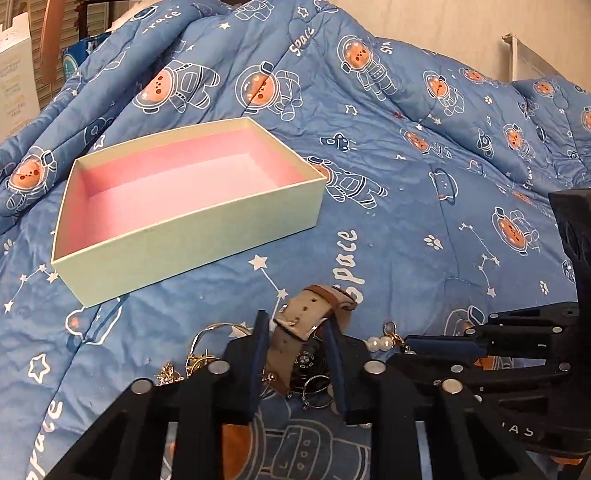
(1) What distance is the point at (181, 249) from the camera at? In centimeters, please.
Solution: 15.4 cm
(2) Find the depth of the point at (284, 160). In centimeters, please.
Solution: 22.9 cm
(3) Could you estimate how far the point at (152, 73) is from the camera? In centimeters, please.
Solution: 28.8 cm
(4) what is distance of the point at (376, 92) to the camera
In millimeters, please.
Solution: 401 mm
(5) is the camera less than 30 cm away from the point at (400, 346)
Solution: yes
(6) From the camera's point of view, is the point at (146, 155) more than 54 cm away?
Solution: no
